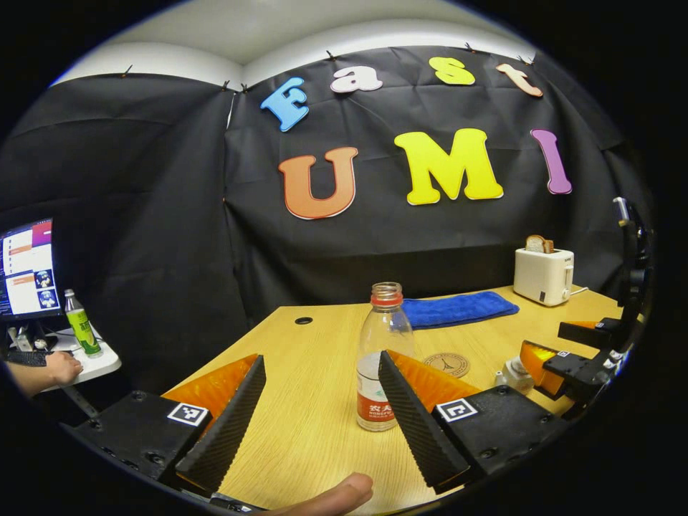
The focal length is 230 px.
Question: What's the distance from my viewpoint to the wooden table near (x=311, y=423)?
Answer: 220 mm

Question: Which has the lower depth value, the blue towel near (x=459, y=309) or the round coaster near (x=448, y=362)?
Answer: The round coaster

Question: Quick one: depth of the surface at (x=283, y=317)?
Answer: 655 mm

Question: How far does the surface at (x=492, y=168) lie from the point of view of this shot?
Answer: 604 mm

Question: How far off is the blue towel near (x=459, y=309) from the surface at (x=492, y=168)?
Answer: 546 mm

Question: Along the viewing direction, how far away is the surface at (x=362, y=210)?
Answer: 729 mm

